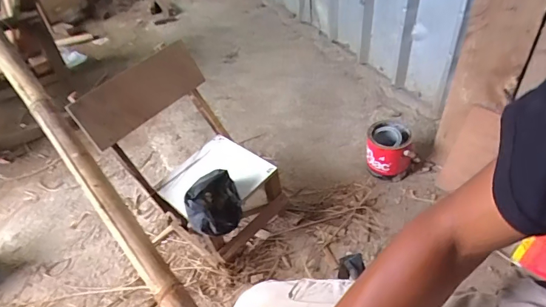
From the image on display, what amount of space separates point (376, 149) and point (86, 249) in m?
1.020

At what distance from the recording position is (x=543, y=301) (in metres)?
0.418

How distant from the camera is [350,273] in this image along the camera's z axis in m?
0.918

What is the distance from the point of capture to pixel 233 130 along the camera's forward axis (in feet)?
5.607

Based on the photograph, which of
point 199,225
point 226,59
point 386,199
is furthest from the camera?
point 226,59

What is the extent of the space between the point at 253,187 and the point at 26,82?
76.1 centimetres

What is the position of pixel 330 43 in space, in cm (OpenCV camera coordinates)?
(30.8, -58.2, 213.8)

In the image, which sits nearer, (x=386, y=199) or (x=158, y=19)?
(x=386, y=199)

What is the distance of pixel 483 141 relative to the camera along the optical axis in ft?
3.840

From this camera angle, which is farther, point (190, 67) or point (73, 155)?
point (190, 67)

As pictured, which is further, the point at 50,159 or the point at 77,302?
the point at 50,159

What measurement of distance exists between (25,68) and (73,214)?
53.1 cm

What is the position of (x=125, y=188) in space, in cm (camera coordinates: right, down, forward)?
(-56.0, 13.5, 152.5)

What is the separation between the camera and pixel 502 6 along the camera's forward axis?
1.085m

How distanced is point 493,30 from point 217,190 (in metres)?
0.885

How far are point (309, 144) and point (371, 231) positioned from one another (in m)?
0.491

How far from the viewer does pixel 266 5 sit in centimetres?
240.8

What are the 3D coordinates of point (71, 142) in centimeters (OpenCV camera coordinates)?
(-56.5, -3.0, 113.0)

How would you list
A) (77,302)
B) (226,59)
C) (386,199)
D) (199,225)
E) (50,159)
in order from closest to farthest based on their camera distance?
(199,225)
(77,302)
(386,199)
(50,159)
(226,59)

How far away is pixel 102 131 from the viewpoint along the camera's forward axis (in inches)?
44.10

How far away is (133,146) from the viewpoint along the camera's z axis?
164.9cm

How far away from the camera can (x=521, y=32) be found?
1.094 meters

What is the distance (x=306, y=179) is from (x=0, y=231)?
3.602 ft
